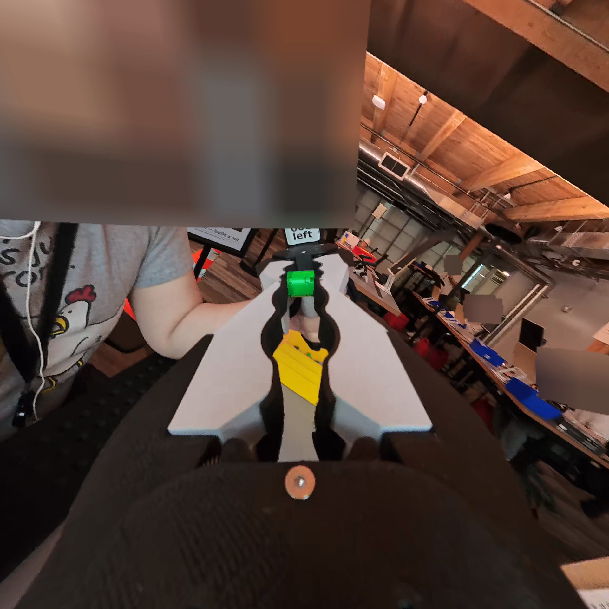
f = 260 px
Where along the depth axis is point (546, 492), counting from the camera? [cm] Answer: Roughly 229.7 cm.
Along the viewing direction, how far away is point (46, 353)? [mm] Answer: That's 300 mm.
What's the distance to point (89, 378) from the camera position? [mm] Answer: About 487 mm.
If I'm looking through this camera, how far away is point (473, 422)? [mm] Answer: The depth is 65 mm.
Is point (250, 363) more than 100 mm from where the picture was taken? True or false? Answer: False.
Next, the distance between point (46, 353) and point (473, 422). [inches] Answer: My estimate is 16.5 in.
